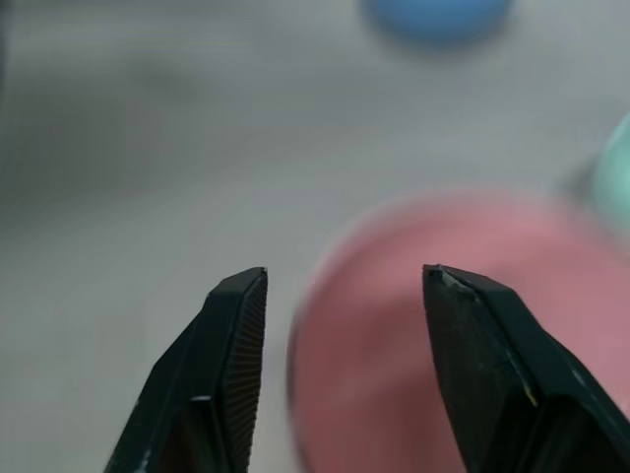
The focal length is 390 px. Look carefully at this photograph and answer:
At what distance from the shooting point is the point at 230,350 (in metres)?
0.065

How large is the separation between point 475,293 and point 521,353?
0.015 meters

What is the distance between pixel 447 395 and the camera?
0.085 metres

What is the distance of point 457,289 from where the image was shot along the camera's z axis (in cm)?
8.0

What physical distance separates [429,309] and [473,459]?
1.43 inches

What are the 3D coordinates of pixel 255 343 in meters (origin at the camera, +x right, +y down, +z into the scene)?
(-0.011, 0.022, 0.081)

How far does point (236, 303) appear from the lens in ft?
0.243

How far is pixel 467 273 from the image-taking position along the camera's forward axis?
88 mm

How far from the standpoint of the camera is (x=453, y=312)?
0.268ft

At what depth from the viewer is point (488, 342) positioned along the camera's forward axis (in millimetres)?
65

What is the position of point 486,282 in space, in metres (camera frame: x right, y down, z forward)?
(0.037, 0.010, 0.081)

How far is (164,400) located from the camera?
0.193 ft

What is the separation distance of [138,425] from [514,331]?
0.200 feet

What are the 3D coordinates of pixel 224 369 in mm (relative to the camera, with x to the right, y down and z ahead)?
(-14, 21, 62)

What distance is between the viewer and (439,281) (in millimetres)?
92
